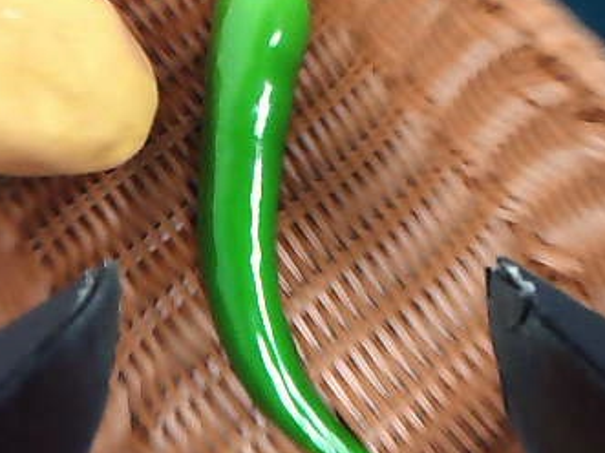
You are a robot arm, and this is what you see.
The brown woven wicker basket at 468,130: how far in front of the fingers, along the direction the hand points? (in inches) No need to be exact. 5 in.
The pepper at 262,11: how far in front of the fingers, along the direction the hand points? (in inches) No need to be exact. 5 in.
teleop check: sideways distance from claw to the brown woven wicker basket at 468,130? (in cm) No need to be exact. 5 cm to the right.
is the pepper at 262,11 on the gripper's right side No.
